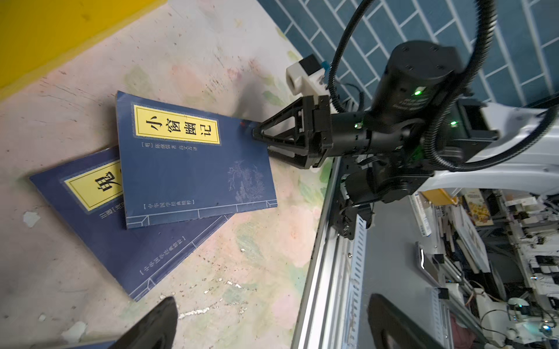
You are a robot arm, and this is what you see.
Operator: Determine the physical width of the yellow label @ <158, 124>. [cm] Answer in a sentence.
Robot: A grasp on the yellow label @ <158, 124> requires a jaw opening of about 3.0 cm.
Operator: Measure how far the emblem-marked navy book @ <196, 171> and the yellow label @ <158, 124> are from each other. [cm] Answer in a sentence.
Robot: The straight-line distance between the emblem-marked navy book @ <196, 171> and the yellow label @ <158, 124> is 6.1 cm.
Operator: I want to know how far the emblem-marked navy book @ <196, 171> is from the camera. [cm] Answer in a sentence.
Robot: The depth of the emblem-marked navy book @ <196, 171> is 23.3 cm.
